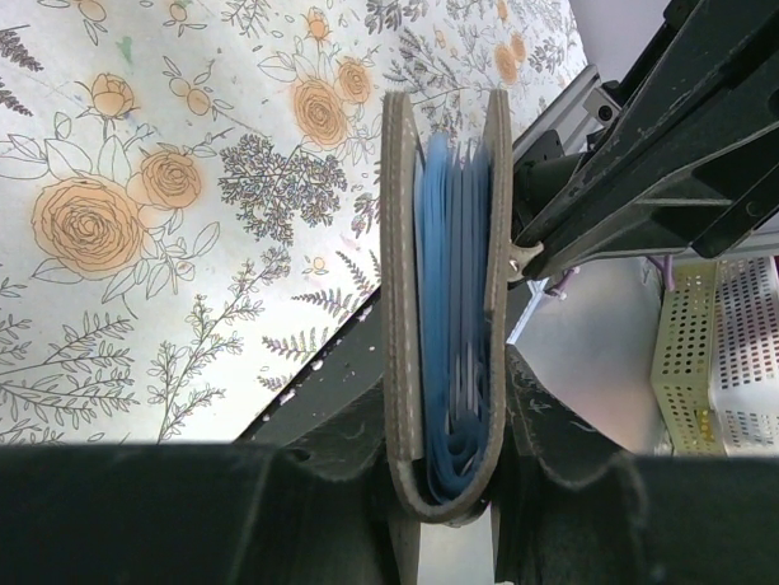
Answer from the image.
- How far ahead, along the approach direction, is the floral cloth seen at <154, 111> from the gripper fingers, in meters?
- Close to 0.134 meters.
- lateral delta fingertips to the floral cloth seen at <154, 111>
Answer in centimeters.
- Roughly 13.9 centimeters left.
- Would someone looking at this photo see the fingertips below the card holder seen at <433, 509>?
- No.
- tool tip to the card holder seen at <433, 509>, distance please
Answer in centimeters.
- I'd put it at 7.2 centimeters.
